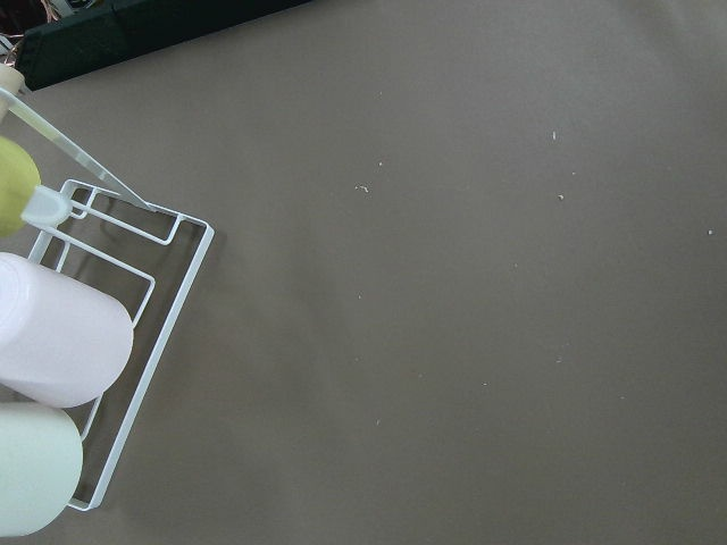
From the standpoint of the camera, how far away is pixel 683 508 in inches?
14.52

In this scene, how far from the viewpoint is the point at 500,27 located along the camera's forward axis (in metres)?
0.474

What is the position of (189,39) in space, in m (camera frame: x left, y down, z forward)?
(0.162, -0.219, 0.489)

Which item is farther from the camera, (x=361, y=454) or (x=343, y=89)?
(x=343, y=89)

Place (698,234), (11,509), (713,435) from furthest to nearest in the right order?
(698,234)
(713,435)
(11,509)

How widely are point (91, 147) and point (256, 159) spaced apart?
0.150 metres

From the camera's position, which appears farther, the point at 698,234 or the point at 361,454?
the point at 698,234

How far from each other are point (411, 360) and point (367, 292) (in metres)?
0.064

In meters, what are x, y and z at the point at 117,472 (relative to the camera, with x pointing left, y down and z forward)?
(0.185, 0.148, 0.395)

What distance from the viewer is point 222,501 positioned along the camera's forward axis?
15.21 inches

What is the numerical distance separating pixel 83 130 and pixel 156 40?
0.104 metres

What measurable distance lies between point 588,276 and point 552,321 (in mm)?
47

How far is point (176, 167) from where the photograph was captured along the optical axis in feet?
1.501

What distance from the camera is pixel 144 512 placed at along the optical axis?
1.270ft

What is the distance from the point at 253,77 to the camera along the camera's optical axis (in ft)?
1.560

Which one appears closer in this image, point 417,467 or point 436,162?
point 417,467

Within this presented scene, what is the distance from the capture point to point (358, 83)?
468mm

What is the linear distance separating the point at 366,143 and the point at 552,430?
0.273 metres

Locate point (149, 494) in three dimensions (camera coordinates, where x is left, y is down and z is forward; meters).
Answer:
(0.159, 0.162, 0.390)

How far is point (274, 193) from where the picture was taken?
44.6 centimetres

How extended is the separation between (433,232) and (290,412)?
0.181m

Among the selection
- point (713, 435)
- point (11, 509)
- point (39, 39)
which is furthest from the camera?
point (39, 39)

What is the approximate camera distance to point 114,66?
488 mm
